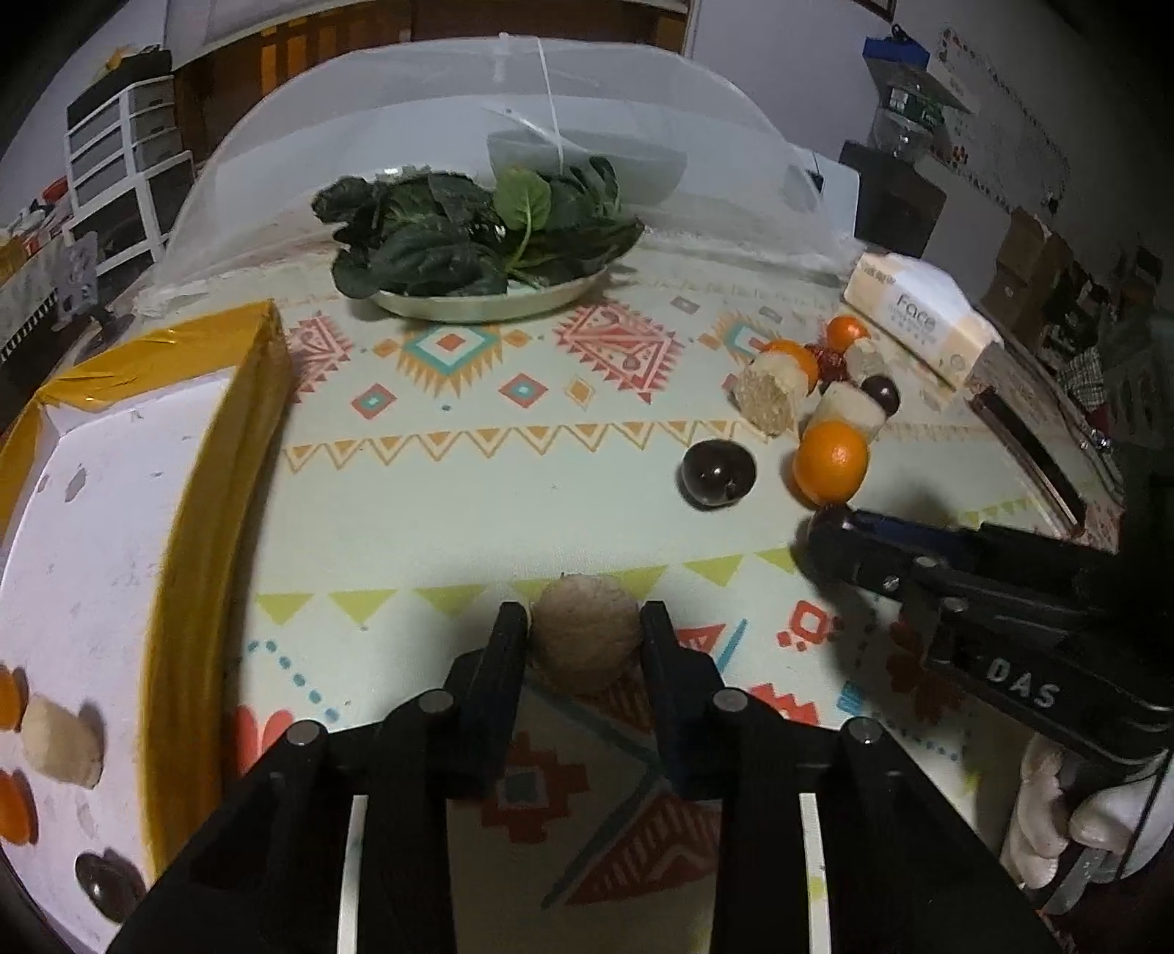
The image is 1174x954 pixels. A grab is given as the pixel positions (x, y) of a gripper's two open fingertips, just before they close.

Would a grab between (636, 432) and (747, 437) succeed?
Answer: No

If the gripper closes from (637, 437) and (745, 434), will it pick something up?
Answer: No

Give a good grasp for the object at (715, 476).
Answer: [[649, 486], [768, 486]]

